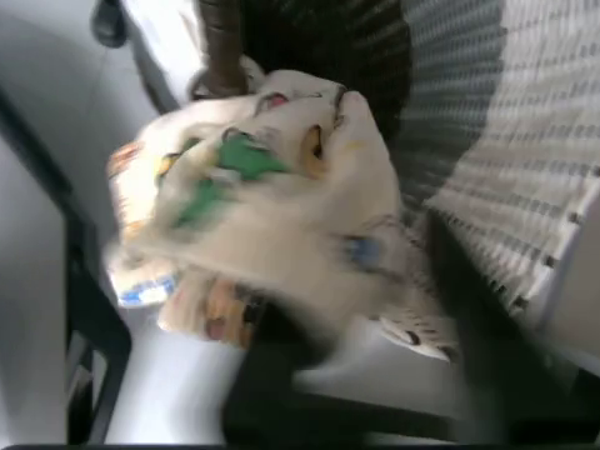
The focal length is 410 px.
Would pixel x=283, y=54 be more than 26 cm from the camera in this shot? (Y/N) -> Y
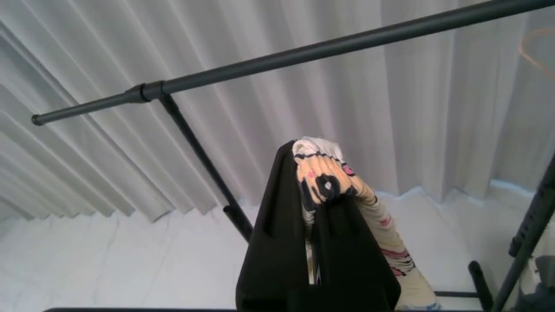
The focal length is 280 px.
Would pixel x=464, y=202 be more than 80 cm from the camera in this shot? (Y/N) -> Y
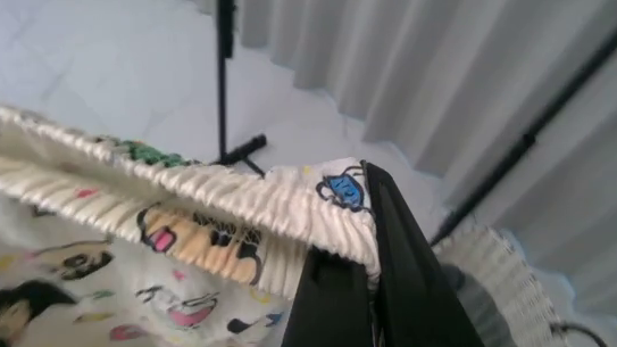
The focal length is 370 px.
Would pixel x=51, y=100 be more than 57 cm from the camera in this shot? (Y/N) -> Y
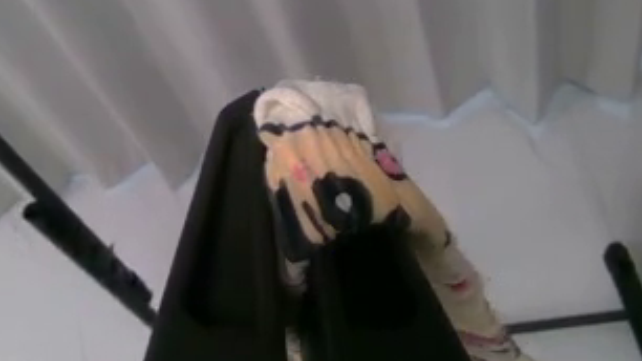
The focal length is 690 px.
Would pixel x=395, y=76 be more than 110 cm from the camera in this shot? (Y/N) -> Y
